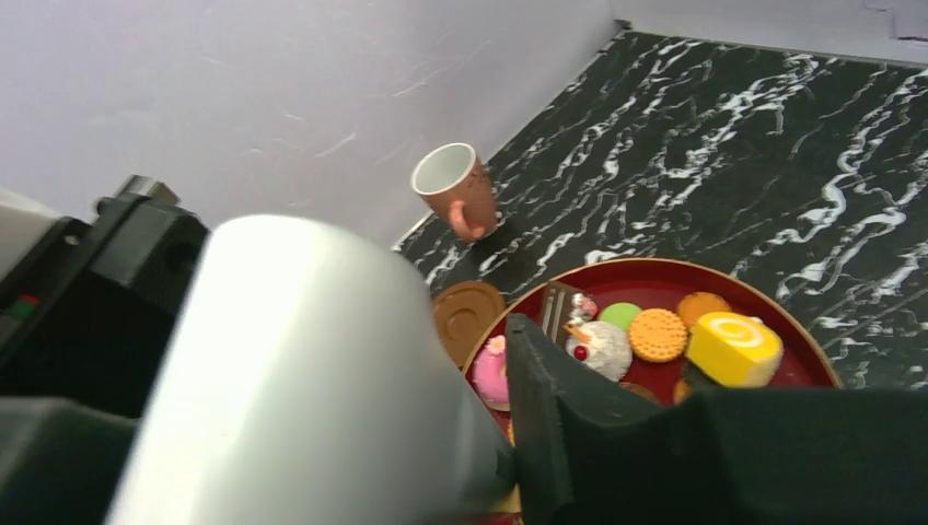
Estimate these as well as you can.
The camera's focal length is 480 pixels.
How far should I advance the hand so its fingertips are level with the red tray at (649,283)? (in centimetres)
19.2cm.

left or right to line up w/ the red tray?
Right.

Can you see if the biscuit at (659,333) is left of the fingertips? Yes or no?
No.

